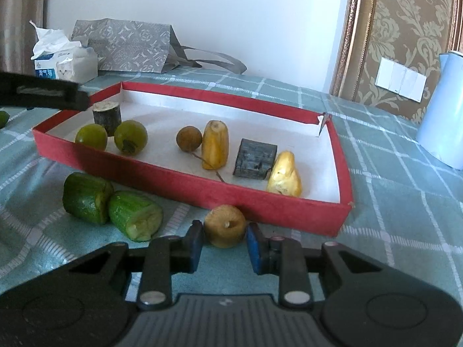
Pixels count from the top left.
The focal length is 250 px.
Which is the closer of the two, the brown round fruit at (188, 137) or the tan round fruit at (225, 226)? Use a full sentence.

Looking at the brown round fruit at (188, 137) and the tan round fruit at (225, 226), the camera sits closer to the tan round fruit.

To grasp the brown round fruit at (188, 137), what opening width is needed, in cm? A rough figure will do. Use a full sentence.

The real-world width of the brown round fruit at (188, 137) is close to 3 cm.

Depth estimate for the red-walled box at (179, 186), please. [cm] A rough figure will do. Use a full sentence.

The camera is separated from the red-walled box at (179, 186) by 19 cm.

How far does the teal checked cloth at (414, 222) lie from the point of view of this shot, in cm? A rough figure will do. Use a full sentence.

From the viewpoint of this photo, the teal checked cloth at (414, 222) is 20 cm away.

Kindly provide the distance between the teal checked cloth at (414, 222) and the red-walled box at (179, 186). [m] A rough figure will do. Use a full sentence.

Measured in 3D, the distance from the teal checked cloth at (414, 222) to the red-walled box at (179, 186) is 0.24 m.

